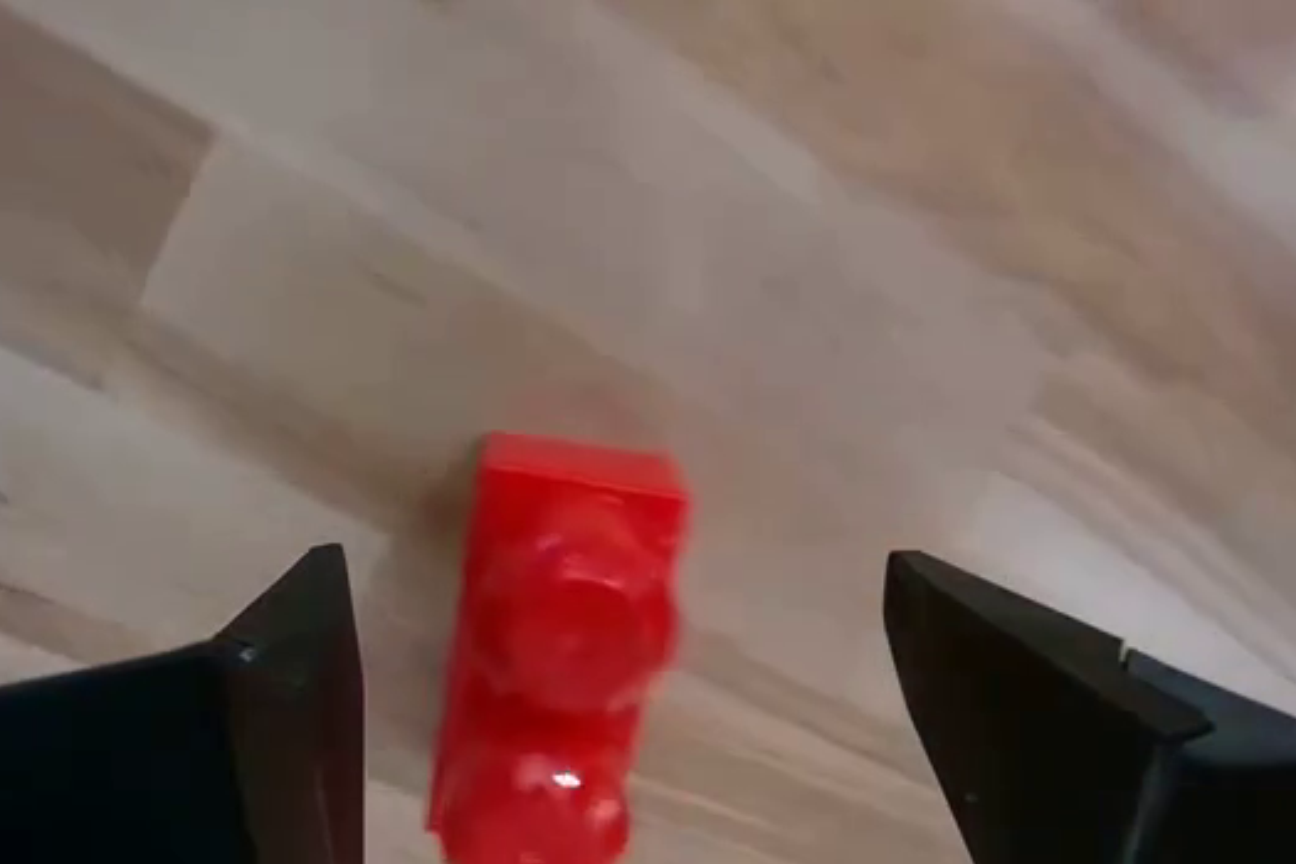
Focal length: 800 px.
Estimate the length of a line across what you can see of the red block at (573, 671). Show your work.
Actual span: about 3.0 cm
Endpoints: (451, 655), (656, 683)
Apparent span = sqrt((656 - 451)^2 + (683 - 655)^2) = 207 px
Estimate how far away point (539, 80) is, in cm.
11.8
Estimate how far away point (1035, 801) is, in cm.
7.7
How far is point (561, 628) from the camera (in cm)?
10.1
